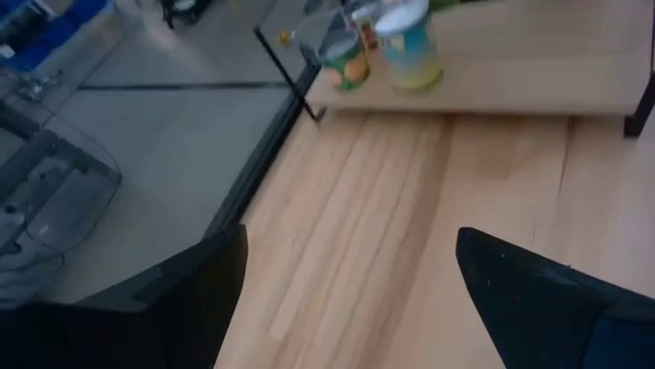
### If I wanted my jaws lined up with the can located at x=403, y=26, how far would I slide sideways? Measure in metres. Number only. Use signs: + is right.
0.067

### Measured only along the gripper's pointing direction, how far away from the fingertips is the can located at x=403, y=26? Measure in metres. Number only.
0.292

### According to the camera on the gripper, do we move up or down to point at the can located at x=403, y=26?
up

